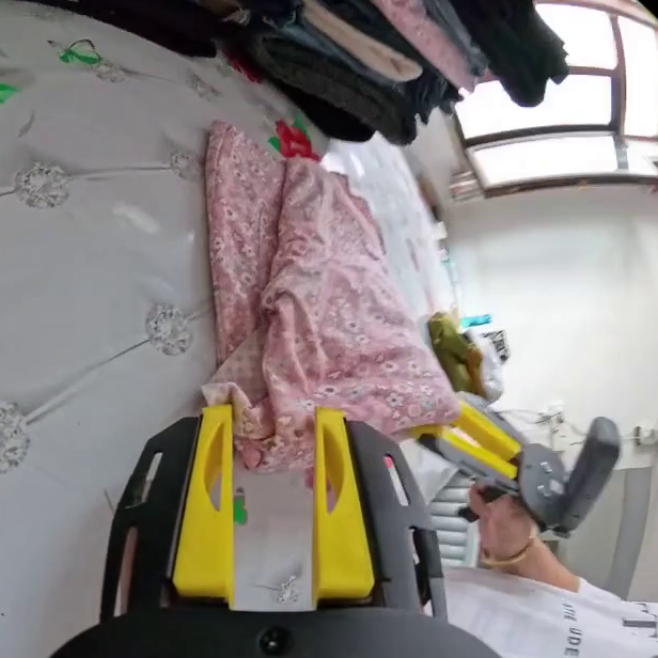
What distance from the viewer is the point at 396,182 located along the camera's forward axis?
120.2cm

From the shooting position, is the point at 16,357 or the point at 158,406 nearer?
the point at 16,357

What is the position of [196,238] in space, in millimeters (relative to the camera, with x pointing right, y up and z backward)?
(-103, 77, -227)

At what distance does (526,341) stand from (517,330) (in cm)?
9.9

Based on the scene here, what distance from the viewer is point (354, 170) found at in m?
0.703

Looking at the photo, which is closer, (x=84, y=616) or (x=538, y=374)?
(x=84, y=616)

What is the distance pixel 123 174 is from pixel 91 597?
0.906 feet

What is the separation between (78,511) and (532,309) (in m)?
2.523

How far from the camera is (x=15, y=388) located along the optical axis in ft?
0.305

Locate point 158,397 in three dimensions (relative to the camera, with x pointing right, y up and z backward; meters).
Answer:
(-0.106, -0.039, -0.164)

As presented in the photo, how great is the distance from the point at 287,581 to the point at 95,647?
23.6 cm

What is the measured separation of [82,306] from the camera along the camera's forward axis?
137mm

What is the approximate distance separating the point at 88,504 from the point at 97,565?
36 mm

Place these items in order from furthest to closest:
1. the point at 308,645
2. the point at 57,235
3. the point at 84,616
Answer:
1. the point at 57,235
2. the point at 84,616
3. the point at 308,645

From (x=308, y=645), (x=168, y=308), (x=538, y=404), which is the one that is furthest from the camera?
(x=538, y=404)

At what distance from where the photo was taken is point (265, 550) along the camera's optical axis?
189mm

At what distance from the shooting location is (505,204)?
2.068 m

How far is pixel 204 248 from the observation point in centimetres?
23.3

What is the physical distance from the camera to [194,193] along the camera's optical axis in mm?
238

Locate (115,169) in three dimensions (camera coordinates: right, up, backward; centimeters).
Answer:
(-14.4, 12.7, -17.3)

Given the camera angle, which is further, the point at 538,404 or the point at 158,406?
the point at 538,404

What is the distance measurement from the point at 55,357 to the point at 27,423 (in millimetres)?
38

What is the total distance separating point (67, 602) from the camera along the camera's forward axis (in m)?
0.067
